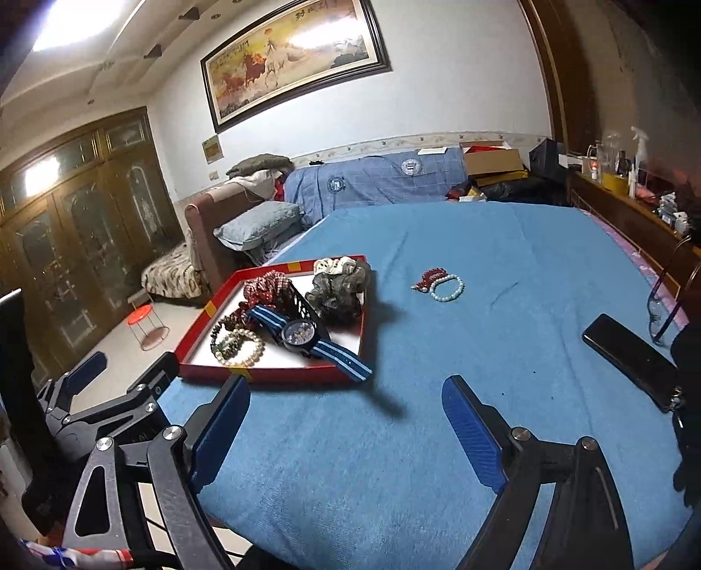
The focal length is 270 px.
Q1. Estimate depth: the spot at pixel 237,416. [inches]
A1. Approximately 3.8 in.

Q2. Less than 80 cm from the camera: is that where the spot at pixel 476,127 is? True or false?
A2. False.

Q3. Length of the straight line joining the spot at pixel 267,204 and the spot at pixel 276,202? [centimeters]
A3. Approximately 9.1 cm.

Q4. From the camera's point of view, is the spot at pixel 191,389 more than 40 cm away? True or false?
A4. False.

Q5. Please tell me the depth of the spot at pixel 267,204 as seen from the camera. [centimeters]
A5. Approximately 198.1 cm.

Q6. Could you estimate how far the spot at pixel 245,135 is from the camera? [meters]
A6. Approximately 2.180 m.

